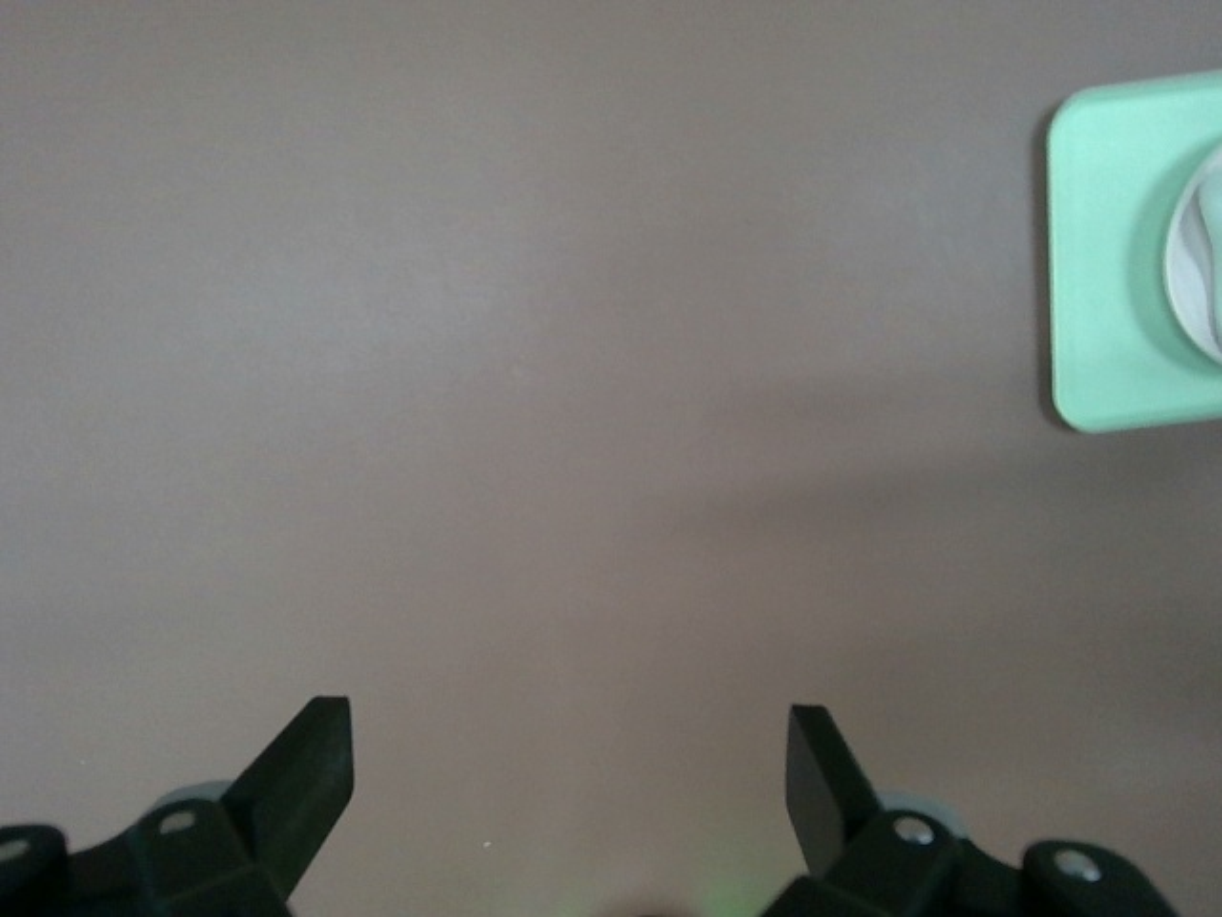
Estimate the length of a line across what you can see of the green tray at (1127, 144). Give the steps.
Actual span: about 27.2 cm
Edges: (1135, 83), (1135, 426)
Span in pixels = 426 - 83 = 343 px
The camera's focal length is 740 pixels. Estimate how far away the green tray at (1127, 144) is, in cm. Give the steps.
Distance = focal length * actual span / span in pixels = 740 * 27.2 / 343 = 58.7 cm
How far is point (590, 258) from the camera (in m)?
0.591
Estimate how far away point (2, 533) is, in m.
0.619
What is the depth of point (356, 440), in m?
0.612
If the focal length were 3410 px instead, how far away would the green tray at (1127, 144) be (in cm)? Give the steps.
Distance = focal length * actual span / span in pixels = 3410 * 27.2 / 343 = 270.4 cm
